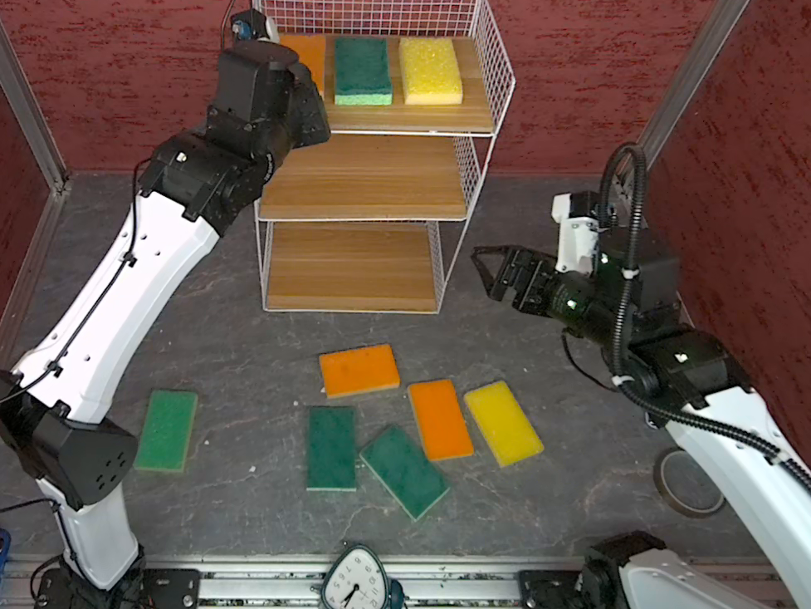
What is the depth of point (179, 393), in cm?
93.1
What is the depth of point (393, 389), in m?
0.936
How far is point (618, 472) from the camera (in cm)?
86.9
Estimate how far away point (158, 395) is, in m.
0.921
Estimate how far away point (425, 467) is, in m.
0.856
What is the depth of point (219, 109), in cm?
52.2
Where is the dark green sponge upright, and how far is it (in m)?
(331, 427), 0.890 m
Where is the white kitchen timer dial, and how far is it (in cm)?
(356, 594), 72.9 cm
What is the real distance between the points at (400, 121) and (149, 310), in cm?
38.7
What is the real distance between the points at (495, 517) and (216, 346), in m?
0.493
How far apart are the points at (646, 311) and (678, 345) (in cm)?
3.7
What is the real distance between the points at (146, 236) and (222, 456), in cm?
51.7
